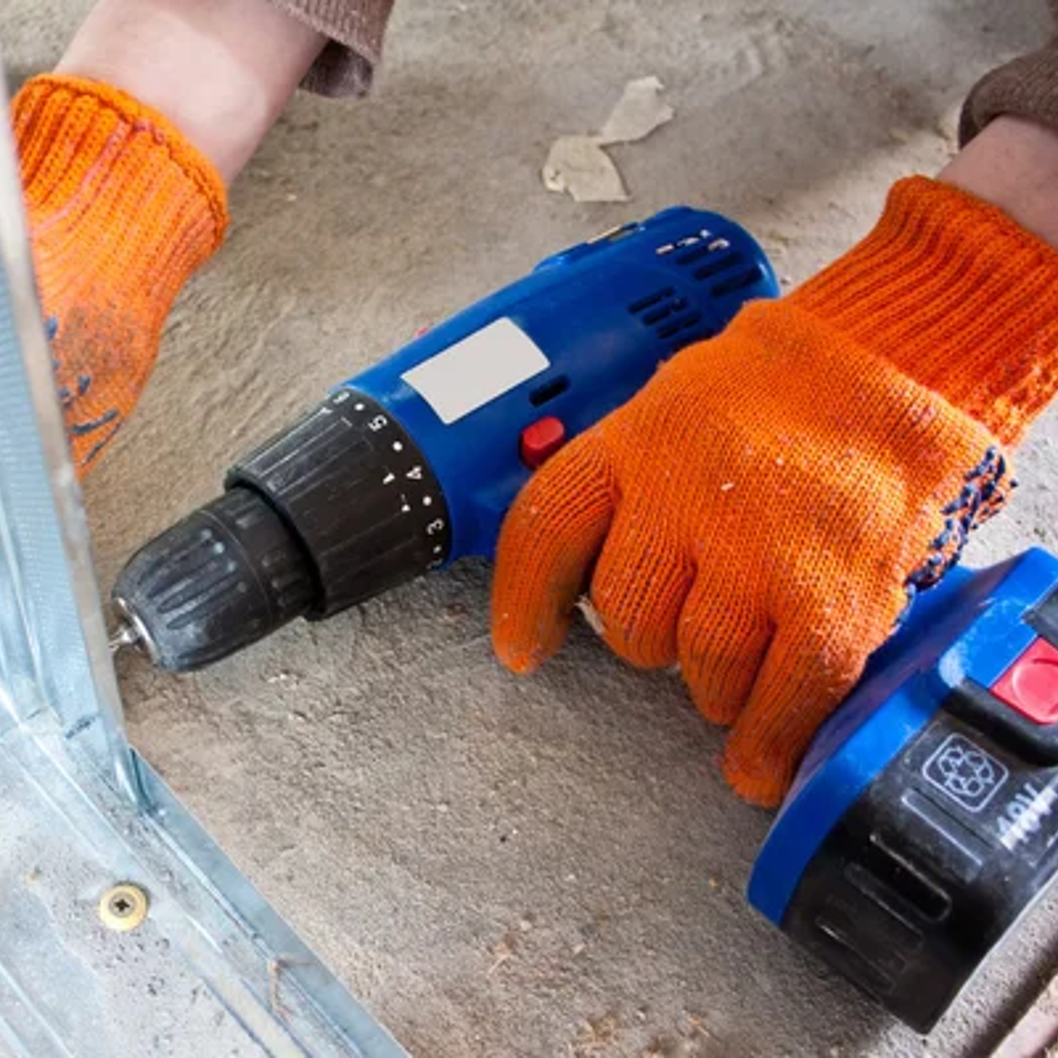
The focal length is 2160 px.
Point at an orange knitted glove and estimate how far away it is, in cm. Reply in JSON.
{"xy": [805, 474], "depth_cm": 56.4}
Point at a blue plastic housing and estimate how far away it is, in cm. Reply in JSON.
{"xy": [580, 345], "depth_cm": 62.3}
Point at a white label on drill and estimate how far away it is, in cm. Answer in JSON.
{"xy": [477, 371], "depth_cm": 61.1}
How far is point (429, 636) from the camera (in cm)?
64.1
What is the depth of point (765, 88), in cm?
79.9
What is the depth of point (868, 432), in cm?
56.8
